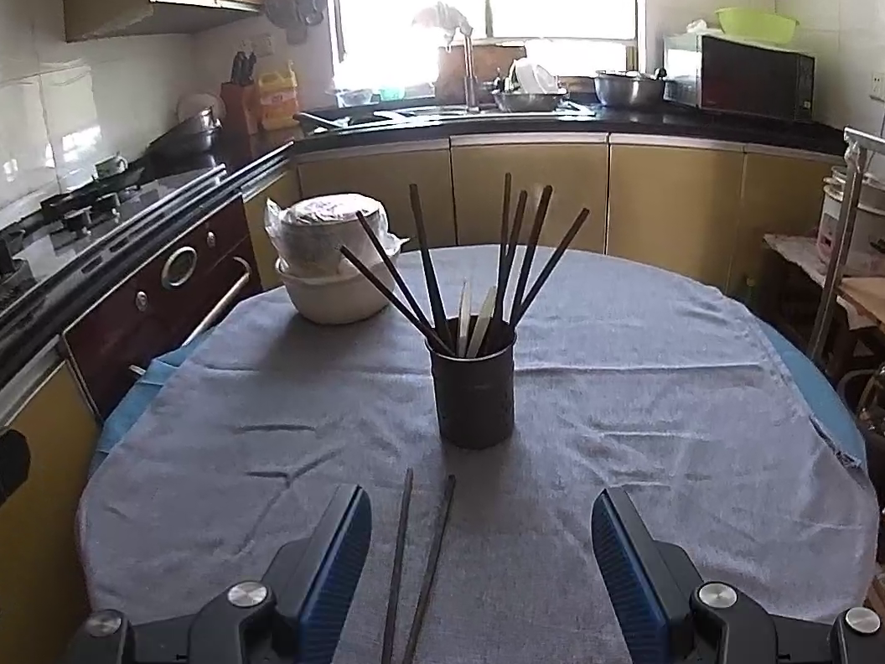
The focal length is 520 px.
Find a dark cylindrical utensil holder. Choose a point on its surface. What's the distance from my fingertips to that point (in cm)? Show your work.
Where the fingertips would meet: pixel (480, 502), depth ≈ 12.9 cm
Dark cylindrical utensil holder: pixel (474, 391), depth ≈ 44.8 cm
Forward = object depth − fingertip depth = 44.8 − 12.9 = 31.9 cm
Right of the fingertips ≈ -0.3 cm
Down from the fingertips ≈ -0.9 cm
Straight-line distance = √(forward² + right² + down²) = √(31.9² + (-0.3)² + (-0.9)²) = 31.9 cm
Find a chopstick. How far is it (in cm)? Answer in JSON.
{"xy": [432, 557], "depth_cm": 37.8}
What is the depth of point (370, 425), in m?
0.519
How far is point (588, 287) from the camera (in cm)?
76.0
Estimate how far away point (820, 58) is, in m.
1.258
